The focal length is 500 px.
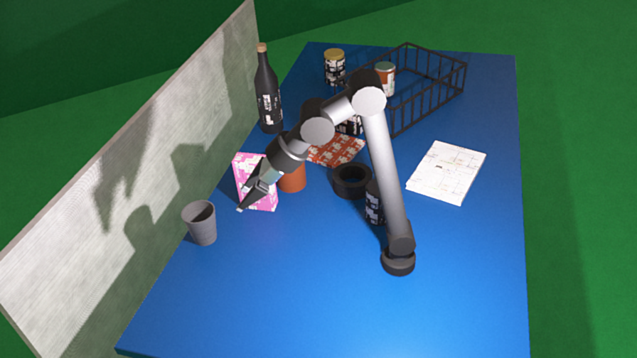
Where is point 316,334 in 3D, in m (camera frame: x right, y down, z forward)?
(-0.004, 0.336, 1.085)

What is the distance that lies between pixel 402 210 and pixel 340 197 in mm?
353

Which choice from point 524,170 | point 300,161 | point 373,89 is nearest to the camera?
point 373,89

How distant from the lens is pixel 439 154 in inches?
59.45

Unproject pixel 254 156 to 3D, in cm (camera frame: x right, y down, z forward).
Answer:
(-16.7, -5.8, 130.9)

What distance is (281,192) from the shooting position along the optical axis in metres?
1.45

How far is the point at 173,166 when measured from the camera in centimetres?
168.8

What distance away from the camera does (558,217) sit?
7.681 feet

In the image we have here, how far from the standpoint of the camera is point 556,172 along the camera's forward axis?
2586mm

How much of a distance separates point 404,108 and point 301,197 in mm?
442

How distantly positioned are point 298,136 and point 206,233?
0.48 meters

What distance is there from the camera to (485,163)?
1.50 m

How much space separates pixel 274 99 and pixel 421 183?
0.54 m

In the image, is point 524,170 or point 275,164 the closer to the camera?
point 275,164

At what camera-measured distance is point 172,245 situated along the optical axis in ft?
5.75

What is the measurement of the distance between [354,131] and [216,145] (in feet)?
2.08

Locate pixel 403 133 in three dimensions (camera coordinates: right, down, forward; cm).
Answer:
(27.5, -14.6, 163.1)

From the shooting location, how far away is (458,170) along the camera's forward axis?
1.45 m

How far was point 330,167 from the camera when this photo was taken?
4.979ft

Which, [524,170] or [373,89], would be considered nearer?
[373,89]

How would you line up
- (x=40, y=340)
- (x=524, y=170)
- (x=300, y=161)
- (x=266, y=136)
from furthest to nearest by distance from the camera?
1. (x=524, y=170)
2. (x=266, y=136)
3. (x=40, y=340)
4. (x=300, y=161)

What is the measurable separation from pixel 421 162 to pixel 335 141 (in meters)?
0.28

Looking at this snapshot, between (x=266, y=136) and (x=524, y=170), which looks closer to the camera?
(x=266, y=136)
